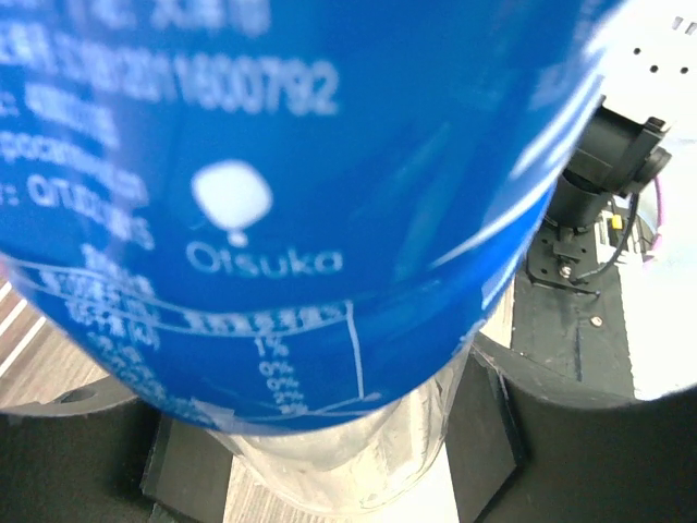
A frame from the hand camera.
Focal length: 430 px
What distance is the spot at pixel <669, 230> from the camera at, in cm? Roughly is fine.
48 centimetres
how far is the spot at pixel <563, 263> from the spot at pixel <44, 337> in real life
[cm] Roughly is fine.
48 centimetres
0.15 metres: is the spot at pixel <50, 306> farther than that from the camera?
no
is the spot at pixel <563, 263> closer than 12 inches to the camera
no
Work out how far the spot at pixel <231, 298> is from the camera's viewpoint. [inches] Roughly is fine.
2 inches
